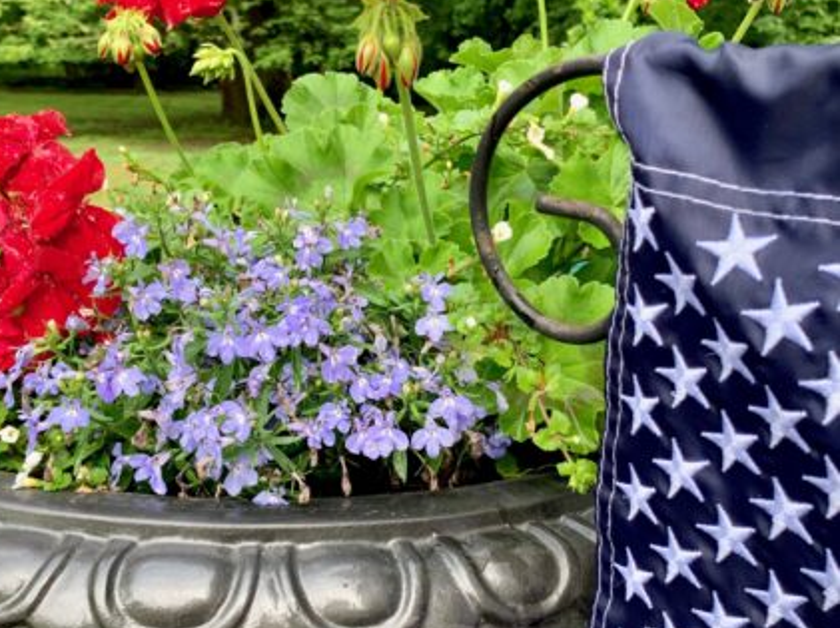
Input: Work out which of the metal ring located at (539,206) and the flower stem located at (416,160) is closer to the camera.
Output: the metal ring
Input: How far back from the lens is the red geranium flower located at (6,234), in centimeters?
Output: roughly 82.8 cm
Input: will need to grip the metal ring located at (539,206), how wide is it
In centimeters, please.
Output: roughly 5.3 cm
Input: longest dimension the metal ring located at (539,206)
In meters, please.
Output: roughly 0.091 m
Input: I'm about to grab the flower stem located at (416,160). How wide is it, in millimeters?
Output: roughly 3 mm
